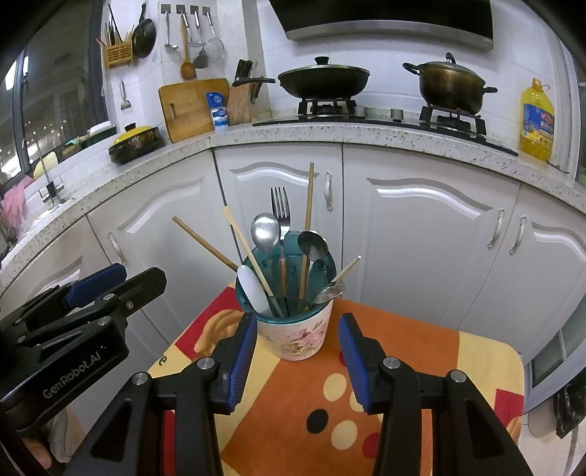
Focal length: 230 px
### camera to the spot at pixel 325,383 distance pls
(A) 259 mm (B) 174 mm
(A) 259 mm

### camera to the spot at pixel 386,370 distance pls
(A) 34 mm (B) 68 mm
(B) 68 mm

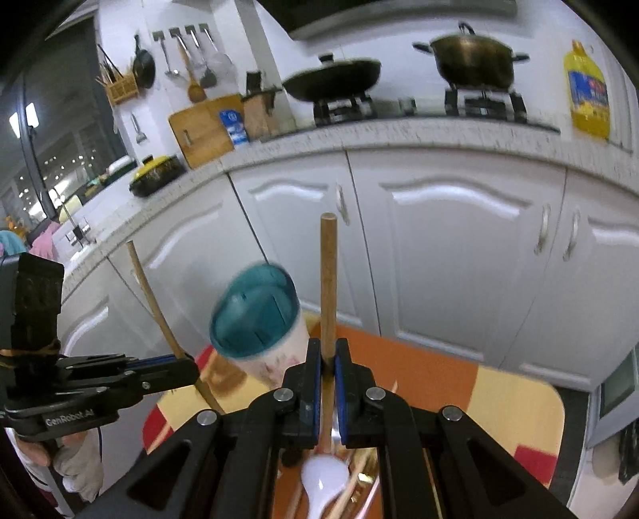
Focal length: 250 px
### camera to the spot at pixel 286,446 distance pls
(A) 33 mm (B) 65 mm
(B) 65 mm

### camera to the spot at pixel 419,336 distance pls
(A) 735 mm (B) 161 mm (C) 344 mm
(A) 735 mm

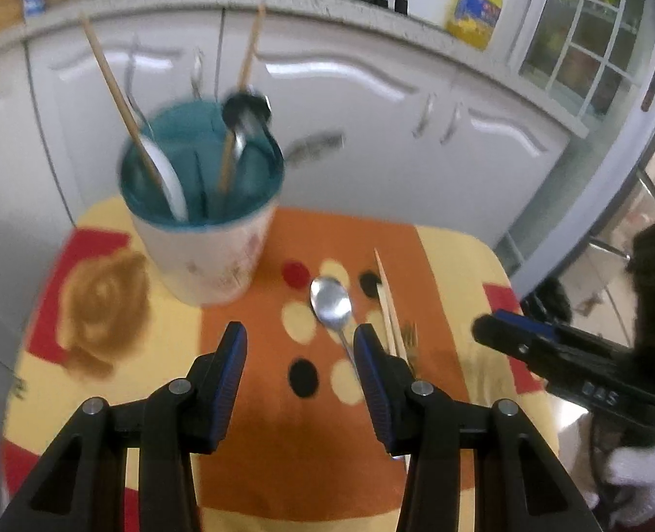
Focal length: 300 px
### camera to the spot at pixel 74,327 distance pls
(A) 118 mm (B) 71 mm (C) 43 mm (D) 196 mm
(D) 196 mm

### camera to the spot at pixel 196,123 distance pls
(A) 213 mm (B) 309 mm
(A) 213 mm

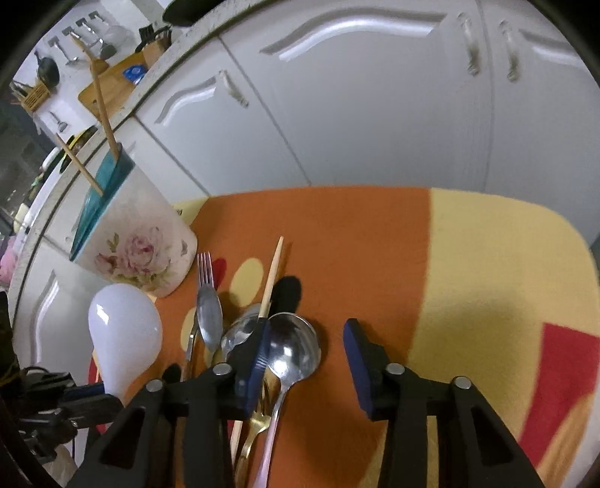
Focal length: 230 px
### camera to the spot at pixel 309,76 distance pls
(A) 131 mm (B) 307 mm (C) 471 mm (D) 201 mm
(B) 307 mm

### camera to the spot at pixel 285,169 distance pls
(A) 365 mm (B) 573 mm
(B) 573 mm

